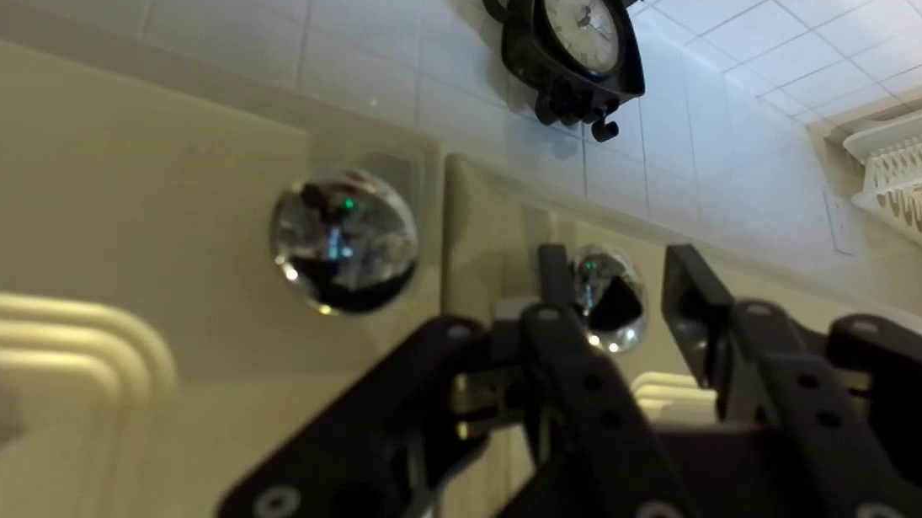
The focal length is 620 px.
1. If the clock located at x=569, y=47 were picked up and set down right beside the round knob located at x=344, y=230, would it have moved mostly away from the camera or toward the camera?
toward the camera
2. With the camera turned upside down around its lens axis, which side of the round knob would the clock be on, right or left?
left
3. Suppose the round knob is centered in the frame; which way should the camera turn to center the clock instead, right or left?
right
